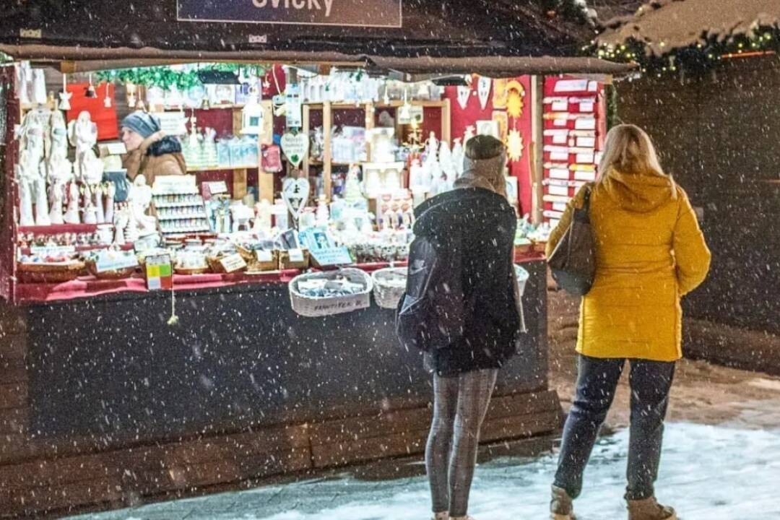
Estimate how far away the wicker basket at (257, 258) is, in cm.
1400.8
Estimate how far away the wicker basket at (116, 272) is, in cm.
1307.8
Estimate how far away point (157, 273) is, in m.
13.187
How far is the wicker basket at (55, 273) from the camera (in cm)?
1273.4
